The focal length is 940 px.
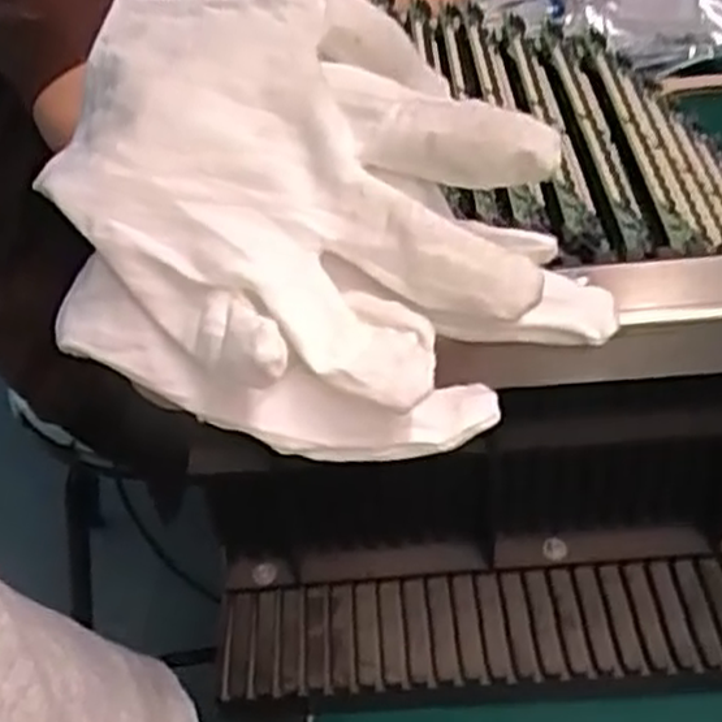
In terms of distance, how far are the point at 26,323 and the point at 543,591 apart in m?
0.51

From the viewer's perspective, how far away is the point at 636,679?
347mm

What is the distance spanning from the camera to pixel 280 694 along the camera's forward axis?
350 millimetres

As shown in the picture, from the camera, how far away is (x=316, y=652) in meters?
0.35

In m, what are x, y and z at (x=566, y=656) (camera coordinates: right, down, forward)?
(0.075, 0.108, 0.348)

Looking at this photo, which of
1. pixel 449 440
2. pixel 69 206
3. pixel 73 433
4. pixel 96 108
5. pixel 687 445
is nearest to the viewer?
pixel 449 440

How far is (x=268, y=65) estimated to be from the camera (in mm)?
270

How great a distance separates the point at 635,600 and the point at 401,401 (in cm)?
18.4

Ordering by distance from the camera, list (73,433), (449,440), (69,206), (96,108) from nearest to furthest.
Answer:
(449,440)
(69,206)
(96,108)
(73,433)

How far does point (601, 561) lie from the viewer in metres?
0.38

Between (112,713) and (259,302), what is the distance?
0.13 meters

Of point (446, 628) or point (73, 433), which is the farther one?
point (73, 433)

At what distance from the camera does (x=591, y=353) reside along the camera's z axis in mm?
269

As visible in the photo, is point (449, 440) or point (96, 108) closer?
point (449, 440)

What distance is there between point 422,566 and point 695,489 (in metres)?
0.11

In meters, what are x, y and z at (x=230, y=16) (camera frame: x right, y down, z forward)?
(-0.040, -0.105, 0.287)

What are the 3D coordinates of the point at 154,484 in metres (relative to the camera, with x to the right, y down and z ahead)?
(-0.184, 0.110, 0.835)

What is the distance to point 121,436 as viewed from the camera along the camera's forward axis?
77.0 cm

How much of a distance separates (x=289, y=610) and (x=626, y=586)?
0.434ft

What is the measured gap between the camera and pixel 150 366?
26.3 centimetres

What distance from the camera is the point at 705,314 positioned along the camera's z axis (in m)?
0.27

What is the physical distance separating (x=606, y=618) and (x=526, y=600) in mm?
30
